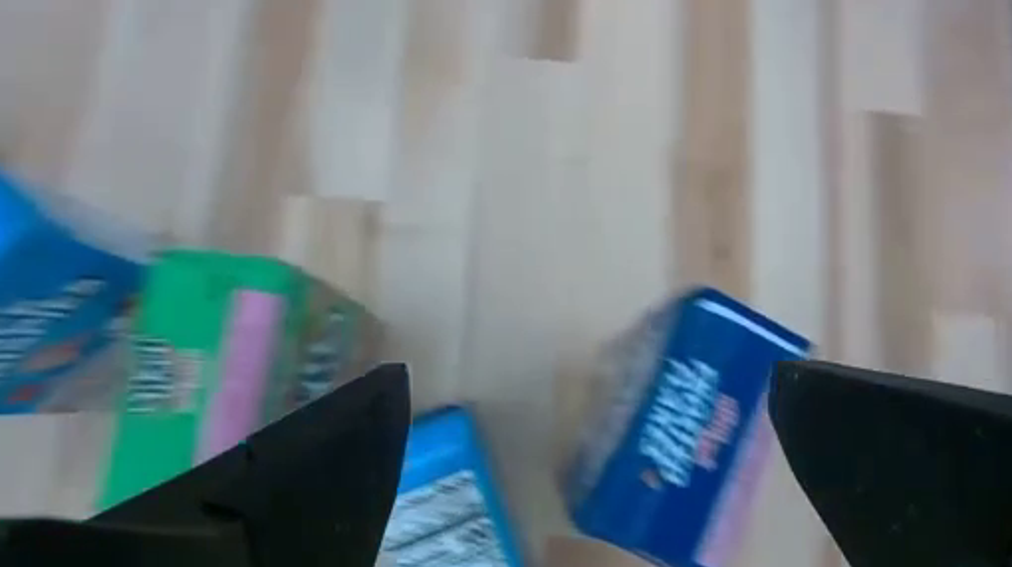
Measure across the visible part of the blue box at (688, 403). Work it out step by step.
Physical size ≈ 7.3 cm
Opposite edges: (634, 554), (727, 295)
Size in pixels = √((727 − 634)² + (554 − 295)²) = 275 px
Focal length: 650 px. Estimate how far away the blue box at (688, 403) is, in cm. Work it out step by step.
Depth = focal length × physical size / size in pixels = 650 × 7.3 / 275 = 17.3 cm
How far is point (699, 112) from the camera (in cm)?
32.6
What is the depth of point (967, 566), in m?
0.065
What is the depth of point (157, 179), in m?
0.310
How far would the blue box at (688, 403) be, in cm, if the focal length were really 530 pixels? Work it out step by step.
Depth = focal length × physical size / size in pixels = 530 × 7.3 / 275 = 14.1 cm
